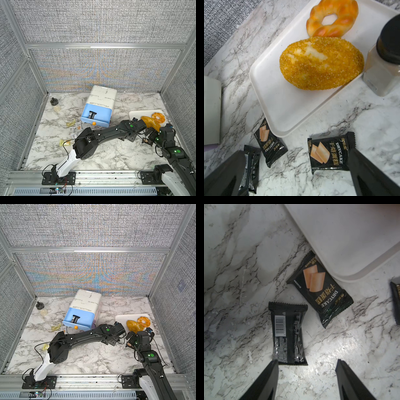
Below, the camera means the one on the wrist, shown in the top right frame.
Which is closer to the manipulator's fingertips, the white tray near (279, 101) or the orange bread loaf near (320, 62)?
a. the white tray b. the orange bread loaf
b.
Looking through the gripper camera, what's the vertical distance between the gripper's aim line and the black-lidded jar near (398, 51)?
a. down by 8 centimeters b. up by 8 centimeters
b.
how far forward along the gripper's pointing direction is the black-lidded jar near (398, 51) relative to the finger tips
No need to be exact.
4 centimeters.
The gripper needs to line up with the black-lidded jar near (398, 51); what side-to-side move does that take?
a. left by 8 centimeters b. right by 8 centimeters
b.
